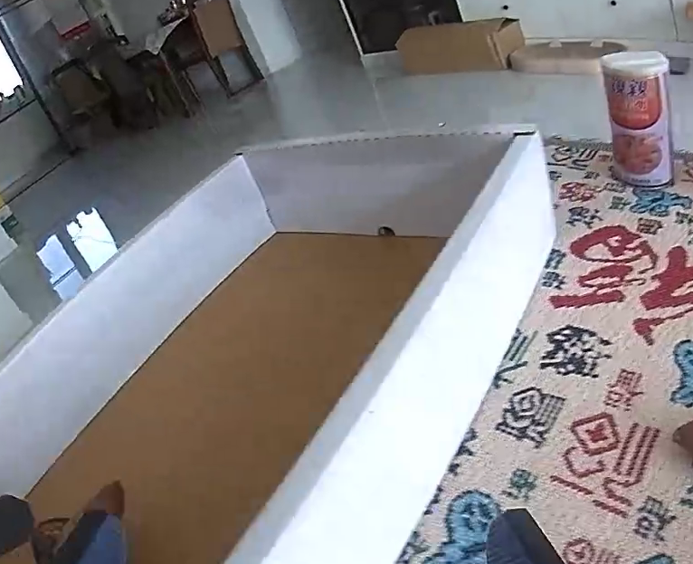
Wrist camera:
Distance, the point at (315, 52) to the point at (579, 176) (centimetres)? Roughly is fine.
My estimate is 434 centimetres.
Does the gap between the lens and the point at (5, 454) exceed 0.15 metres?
Yes
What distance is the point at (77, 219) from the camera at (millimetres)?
The point at (77, 219) sits about 2991 millimetres away.
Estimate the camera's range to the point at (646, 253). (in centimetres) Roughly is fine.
40 centimetres from the camera.
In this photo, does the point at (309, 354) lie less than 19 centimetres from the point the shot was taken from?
No
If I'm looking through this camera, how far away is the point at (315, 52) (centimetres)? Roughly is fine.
Looks like 442 centimetres.
